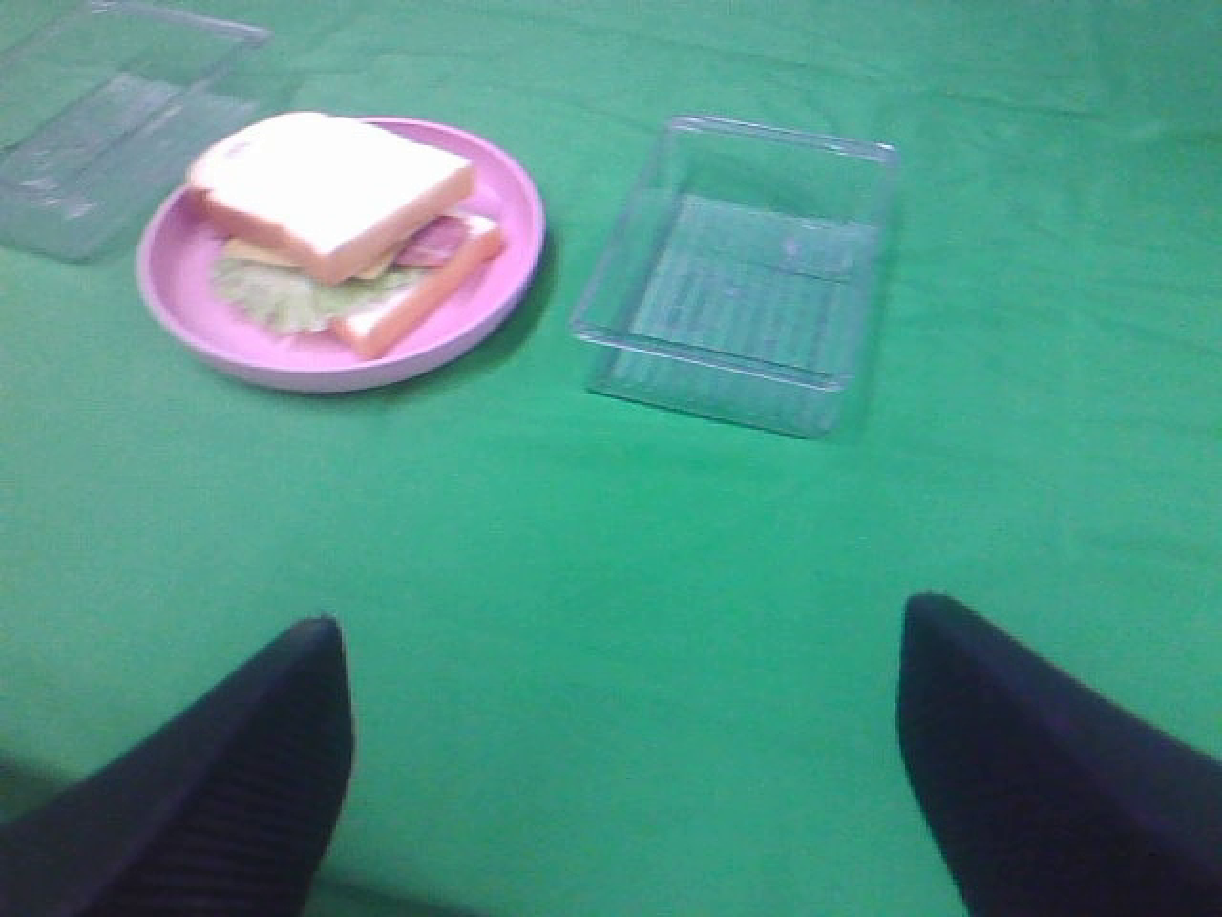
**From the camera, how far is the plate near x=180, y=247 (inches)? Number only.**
20.1

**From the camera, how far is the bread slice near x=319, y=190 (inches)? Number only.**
19.4

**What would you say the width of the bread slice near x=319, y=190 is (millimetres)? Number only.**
126

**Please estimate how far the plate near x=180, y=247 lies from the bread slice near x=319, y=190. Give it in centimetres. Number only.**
8.6

